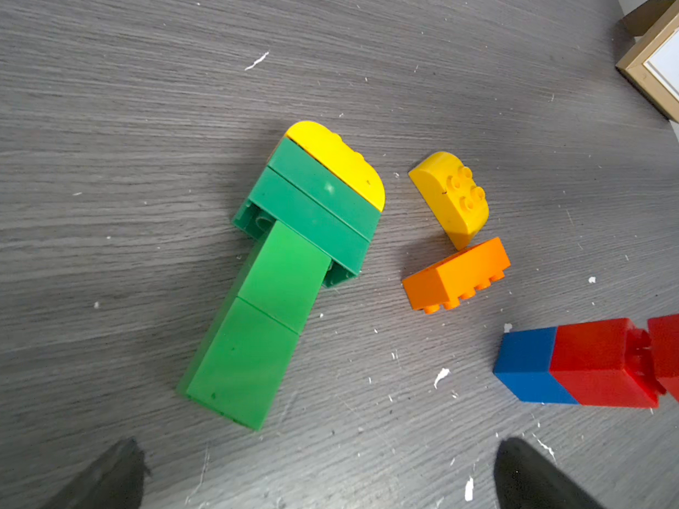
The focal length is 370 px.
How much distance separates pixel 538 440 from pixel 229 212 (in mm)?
244

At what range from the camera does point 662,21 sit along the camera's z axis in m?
0.533

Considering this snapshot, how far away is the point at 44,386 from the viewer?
0.425ft

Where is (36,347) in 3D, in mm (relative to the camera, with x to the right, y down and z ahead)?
(-115, 33, 131)

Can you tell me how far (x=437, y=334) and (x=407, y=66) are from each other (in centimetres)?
19.6

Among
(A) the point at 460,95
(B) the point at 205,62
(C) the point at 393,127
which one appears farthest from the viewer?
(A) the point at 460,95

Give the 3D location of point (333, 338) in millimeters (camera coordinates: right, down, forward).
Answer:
(-4, 42, 198)

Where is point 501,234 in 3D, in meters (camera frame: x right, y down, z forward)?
(0.125, -0.015, 0.300)

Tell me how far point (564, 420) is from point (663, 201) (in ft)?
1.207

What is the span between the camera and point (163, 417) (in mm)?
147

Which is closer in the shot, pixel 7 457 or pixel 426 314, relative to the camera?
pixel 7 457

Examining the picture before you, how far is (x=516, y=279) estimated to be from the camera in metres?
0.293

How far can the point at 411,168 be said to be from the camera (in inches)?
10.48

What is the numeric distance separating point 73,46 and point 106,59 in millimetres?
14

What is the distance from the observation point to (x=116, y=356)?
144mm

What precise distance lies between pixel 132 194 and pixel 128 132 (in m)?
0.030

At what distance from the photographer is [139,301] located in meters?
0.154

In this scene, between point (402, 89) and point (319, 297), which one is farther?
point (402, 89)

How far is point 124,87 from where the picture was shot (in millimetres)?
175

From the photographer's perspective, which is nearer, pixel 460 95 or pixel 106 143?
pixel 106 143

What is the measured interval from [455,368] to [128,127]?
0.734ft

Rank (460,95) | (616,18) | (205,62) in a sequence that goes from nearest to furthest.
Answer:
(205,62) → (460,95) → (616,18)

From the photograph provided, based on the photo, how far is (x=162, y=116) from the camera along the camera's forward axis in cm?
18.1
